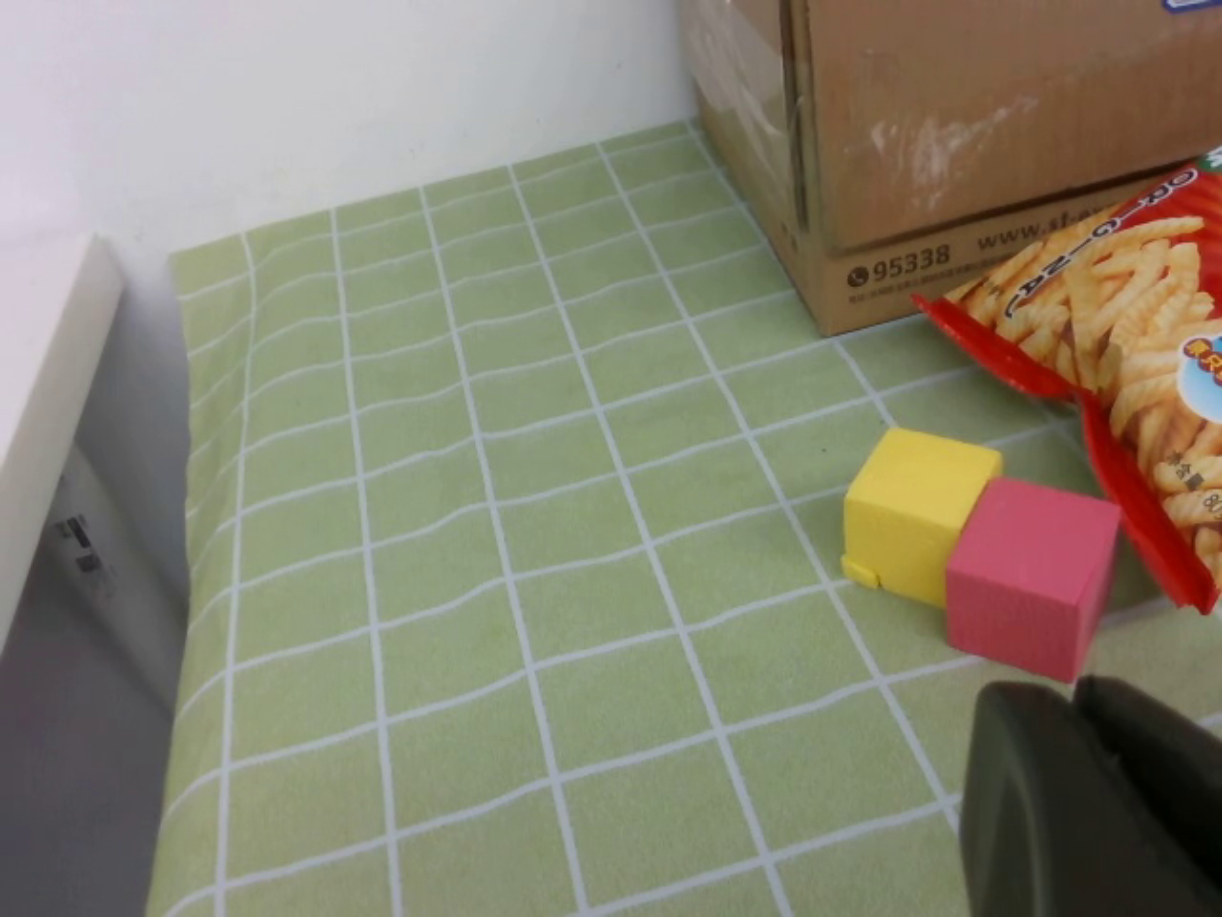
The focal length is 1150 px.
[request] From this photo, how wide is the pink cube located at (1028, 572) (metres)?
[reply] approximately 0.041 m
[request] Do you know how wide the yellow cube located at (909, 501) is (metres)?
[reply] approximately 0.034 m
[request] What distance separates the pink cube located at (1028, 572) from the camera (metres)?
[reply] approximately 0.304 m
